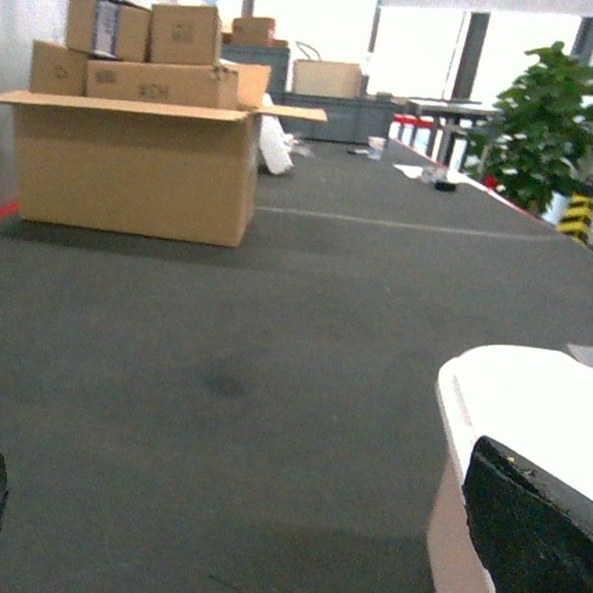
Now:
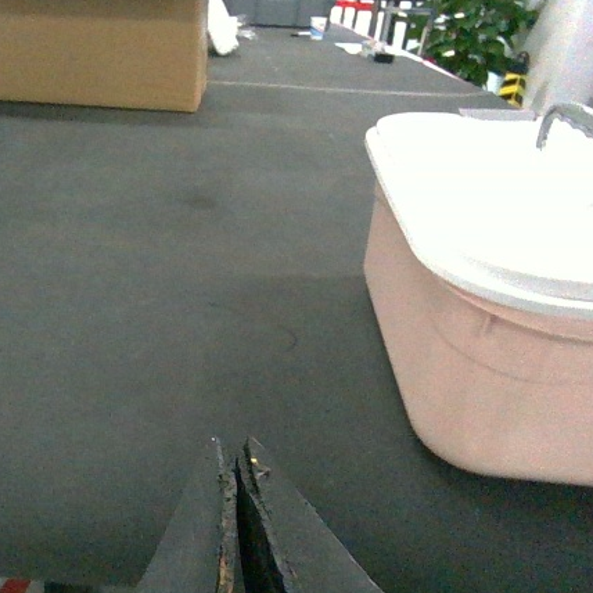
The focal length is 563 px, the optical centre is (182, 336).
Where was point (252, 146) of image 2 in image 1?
[295, 298]
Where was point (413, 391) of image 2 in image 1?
out of view
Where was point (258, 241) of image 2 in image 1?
[287, 458]
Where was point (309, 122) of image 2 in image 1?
[362, 267]
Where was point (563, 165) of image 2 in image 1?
out of view
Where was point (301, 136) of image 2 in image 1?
[352, 287]
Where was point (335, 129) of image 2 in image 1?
[392, 279]
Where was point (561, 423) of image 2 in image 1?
out of view
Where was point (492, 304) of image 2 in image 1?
out of view
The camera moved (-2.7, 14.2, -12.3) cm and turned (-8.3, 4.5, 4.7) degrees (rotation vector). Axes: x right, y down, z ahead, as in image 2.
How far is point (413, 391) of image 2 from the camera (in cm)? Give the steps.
Same point in image 1: out of view, so can't triangulate
Estimated depth: about 37.6 cm
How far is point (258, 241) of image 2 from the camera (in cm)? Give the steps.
Same point in image 1: (287, 458)
Lens distortion: small
With the camera's turn undone = (287, 458) rotated by (8.3, -4.5, -4.7) degrees = (246, 367)
Parallax in y = 367 - 241 = 126 px
Pixels from centre = 367 - 336 = 31 px
Depth = (focal length * move down - pixels from centre * move ahead) / parallax = (563 * 14.2 - 31 * (-12.3)) / 126 = (7994.6 - (-381.3)) / 126 = 8375.9 / 126 = 66.5 cm
